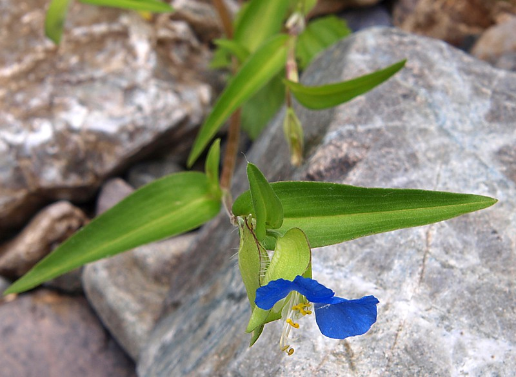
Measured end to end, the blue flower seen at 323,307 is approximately 0.02 m.
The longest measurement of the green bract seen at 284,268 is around 0.02 m.
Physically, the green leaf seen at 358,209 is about 0.06 m in length.
